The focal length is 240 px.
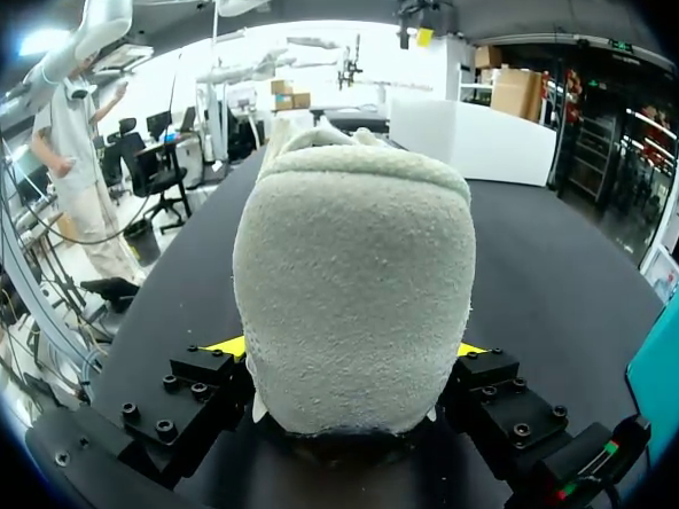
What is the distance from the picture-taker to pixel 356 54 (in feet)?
3.970

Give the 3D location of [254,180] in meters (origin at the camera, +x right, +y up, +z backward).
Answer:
(-0.146, 0.125, -0.381)

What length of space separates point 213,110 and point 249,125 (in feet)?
7.791

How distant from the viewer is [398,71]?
3.323 meters

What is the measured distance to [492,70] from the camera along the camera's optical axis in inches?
103.50

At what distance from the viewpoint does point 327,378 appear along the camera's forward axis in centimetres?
5.8

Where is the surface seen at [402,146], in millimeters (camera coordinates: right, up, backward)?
(163, 285, -579)

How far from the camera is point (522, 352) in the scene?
0.392ft

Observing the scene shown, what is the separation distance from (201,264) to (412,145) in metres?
0.512

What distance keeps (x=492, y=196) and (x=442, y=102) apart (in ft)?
0.621

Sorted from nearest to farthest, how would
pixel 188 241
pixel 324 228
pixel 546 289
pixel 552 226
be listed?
pixel 324 228 → pixel 546 289 → pixel 188 241 → pixel 552 226

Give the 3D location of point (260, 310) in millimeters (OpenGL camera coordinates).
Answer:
(-20, -14, -59)

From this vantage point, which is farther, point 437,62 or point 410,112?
point 437,62

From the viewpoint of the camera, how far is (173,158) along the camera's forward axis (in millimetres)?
1412

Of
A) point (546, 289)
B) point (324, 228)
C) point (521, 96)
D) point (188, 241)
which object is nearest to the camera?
point (324, 228)

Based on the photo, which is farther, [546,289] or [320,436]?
[546,289]

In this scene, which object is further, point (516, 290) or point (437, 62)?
point (437, 62)

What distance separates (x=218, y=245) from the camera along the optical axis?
0.734ft

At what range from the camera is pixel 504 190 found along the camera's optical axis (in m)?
0.361

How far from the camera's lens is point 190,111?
153.7 centimetres

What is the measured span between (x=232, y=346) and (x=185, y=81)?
501.2 centimetres

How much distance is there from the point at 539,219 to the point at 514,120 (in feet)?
0.669

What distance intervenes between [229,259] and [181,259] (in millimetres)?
58
